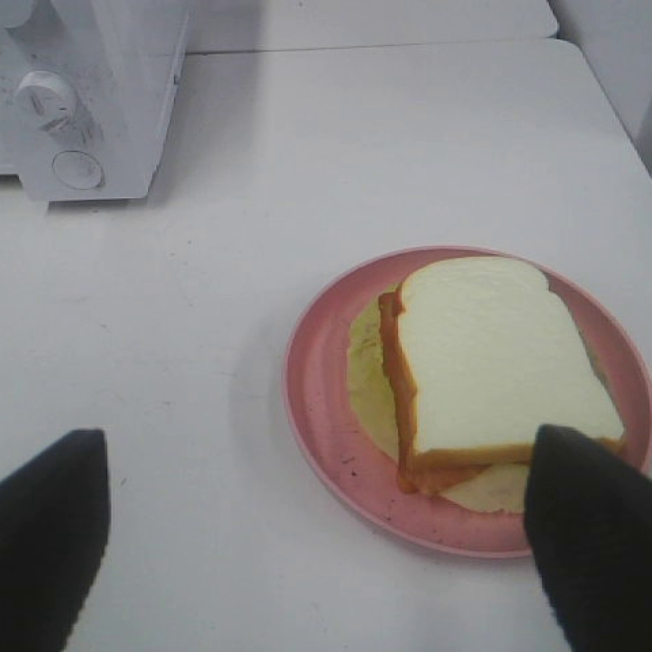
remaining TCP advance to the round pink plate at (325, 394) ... 26 centimetres
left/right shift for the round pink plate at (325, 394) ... 1 centimetre right
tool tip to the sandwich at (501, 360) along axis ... 23 centimetres
